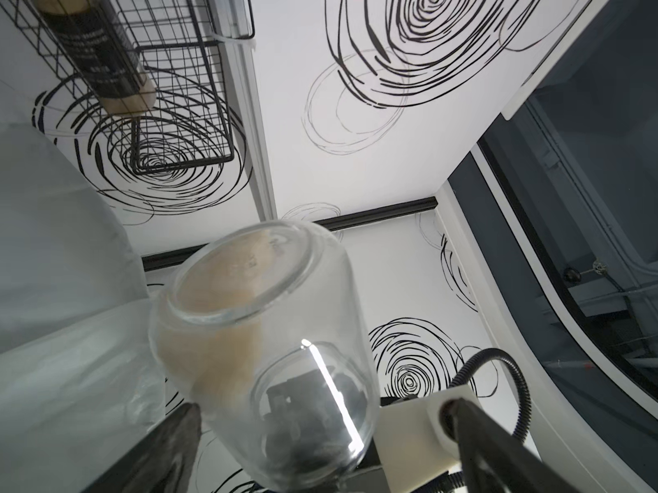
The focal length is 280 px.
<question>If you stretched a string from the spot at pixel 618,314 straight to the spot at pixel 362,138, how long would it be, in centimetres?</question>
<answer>approx 223.1 centimetres</answer>
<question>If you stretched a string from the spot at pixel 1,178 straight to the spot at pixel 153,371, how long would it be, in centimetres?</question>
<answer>approx 16.3 centimetres</answer>
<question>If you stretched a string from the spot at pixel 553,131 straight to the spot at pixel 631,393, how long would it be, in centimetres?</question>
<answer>approx 154.8 centimetres</answer>
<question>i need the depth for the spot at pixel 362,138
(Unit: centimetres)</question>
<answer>About 56.4 centimetres.</answer>
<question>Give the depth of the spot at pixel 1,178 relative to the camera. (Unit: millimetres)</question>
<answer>Roughly 156 millimetres from the viewpoint.</answer>
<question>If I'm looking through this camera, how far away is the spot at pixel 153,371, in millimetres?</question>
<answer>Roughly 232 millimetres.</answer>
